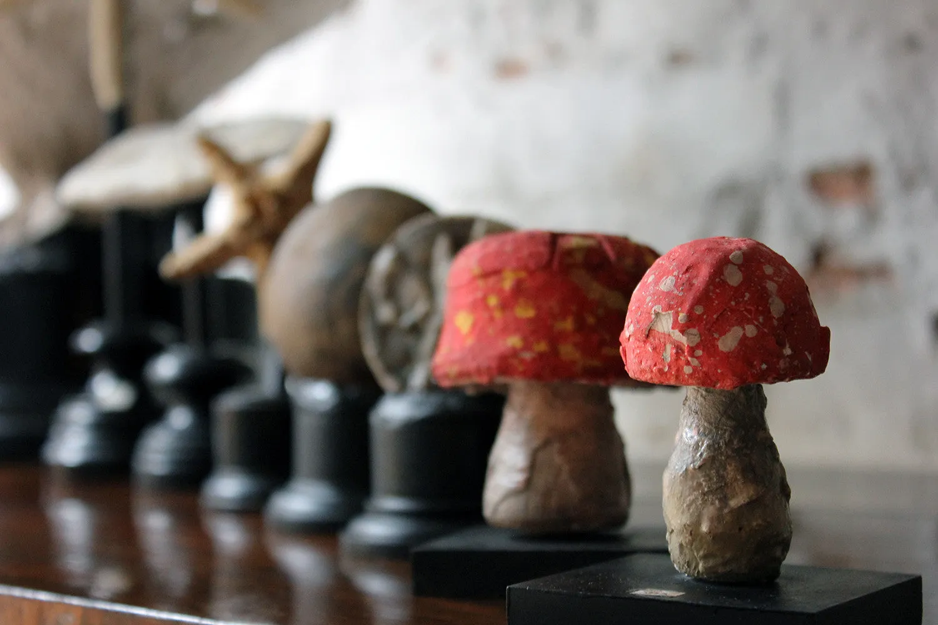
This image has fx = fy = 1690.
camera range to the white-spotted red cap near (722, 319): 24 in
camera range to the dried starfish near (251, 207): 40 in
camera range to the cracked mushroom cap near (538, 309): 29 in
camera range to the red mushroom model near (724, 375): 24 in
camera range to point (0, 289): 58 in
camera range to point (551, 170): 46 in
